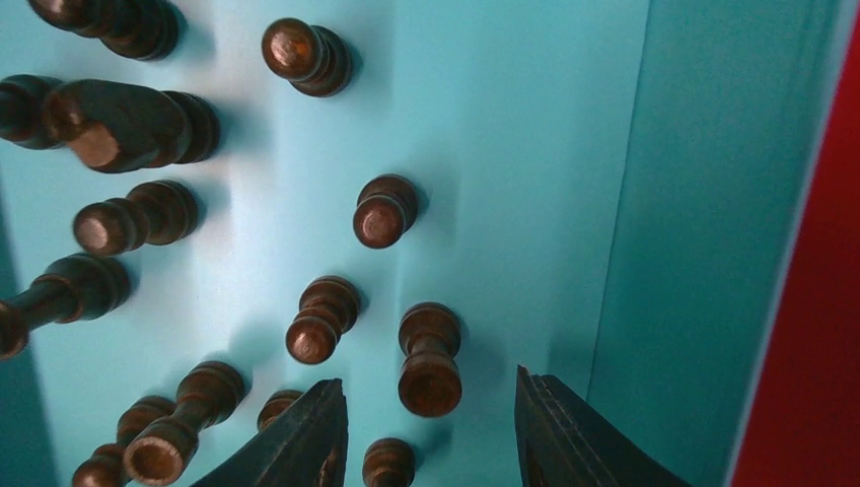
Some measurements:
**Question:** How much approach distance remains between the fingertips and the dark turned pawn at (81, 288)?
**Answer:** 1.6 centimeters

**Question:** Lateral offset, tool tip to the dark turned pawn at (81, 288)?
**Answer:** left by 8.7 centimeters

